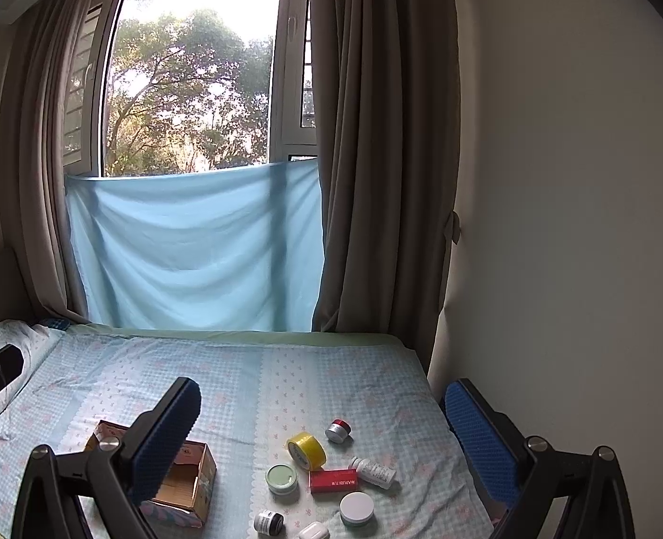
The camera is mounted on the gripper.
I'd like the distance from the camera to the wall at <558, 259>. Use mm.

The depth is 514 millimetres.

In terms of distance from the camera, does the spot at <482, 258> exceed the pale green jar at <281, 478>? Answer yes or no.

Yes.

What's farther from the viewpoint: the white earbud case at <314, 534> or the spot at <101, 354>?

The spot at <101, 354>, I'd say.

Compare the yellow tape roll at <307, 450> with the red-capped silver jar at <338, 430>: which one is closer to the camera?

The yellow tape roll is nearer the lens.

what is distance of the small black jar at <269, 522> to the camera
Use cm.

About 38.1 centimetres from the camera.

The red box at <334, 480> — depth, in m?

0.495 metres.

